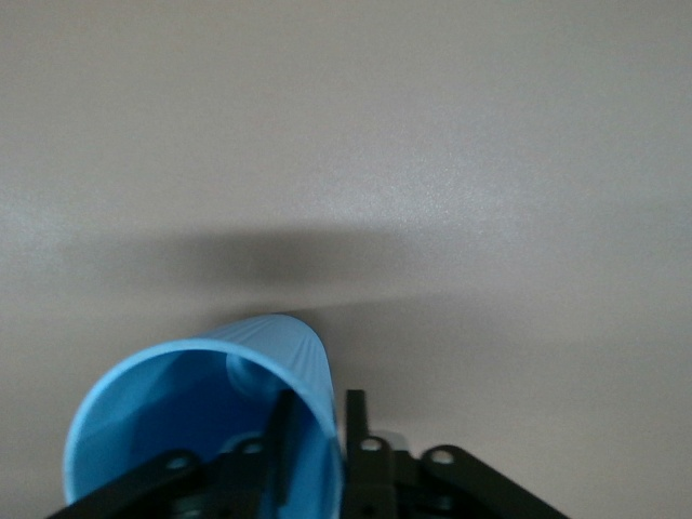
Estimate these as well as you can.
- Find the distance between the spot at [411, 476] and the camera. No need to be exact. Write numbers in words.
- One hundred ten millimetres
- Range to the spot at [676, 344]? No need to be exact. Write numbers in words.
- Two hundred twenty-four millimetres
- Quick one: depth of the spot at [71, 70]? No need to be exact. Write numbers in words.
- Two hundred seventeen millimetres
